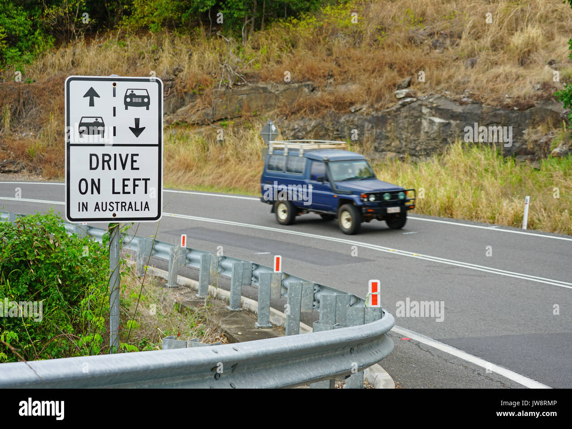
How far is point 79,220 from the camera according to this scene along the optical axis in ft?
13.3

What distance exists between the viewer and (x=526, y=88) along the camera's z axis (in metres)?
22.6

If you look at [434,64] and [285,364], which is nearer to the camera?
[285,364]

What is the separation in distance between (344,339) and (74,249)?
329 centimetres

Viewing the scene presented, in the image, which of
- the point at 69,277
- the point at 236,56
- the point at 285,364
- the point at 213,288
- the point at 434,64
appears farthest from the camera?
the point at 236,56

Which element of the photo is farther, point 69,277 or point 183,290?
point 183,290

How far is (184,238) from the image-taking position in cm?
926

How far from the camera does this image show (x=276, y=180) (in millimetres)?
16204

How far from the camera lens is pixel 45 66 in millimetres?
37291

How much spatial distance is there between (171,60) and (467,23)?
1565 centimetres

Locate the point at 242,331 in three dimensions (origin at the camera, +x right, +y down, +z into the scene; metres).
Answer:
(-0.47, 1.25, 6.77)

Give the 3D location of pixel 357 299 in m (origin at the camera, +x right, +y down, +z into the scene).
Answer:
(0.64, 0.76, 5.65)

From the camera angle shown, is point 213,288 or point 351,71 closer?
point 213,288

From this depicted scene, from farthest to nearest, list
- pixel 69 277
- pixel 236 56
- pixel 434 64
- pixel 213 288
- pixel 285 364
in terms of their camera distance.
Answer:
pixel 236 56, pixel 434 64, pixel 213 288, pixel 69 277, pixel 285 364

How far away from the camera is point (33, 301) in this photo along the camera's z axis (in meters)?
5.66

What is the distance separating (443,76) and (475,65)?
1.58 metres

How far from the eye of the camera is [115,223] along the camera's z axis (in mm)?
4281

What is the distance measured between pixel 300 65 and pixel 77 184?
2680cm

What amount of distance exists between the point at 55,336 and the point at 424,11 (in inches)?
1157

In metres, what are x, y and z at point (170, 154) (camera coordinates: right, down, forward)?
(-5.22, -2.69, 28.42)

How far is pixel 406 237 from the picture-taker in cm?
1410

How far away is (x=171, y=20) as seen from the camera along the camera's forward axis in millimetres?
38395

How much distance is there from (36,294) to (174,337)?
5.00ft
